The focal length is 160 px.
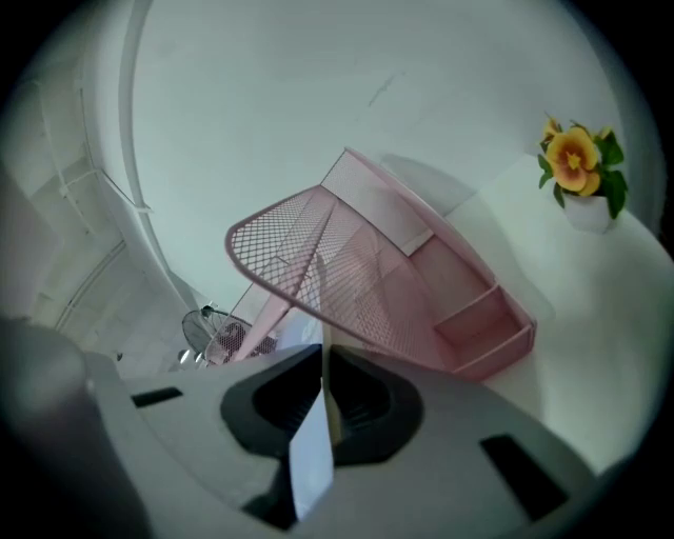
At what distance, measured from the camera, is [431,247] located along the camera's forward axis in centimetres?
32.9

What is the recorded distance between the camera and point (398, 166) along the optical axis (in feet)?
0.98

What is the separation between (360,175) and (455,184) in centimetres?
21.6

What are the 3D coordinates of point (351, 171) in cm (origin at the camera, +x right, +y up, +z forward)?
(3.9, 20.3, 29.6)

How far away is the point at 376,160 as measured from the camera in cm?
30.3

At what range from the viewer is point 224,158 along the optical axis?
374 mm

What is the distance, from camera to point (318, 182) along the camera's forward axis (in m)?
0.38

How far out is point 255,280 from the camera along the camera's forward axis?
73 millimetres

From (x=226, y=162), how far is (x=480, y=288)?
683 mm

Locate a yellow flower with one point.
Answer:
(578, 170)

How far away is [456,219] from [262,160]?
0.51 meters

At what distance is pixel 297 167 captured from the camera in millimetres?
359

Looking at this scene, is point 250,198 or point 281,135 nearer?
point 281,135

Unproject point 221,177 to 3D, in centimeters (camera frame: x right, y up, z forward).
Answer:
(-36.9, 30.6, 42.3)

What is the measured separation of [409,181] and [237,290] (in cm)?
112.9

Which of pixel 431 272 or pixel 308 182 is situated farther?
pixel 308 182

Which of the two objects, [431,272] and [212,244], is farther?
[212,244]

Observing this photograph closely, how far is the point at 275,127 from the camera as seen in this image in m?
0.29
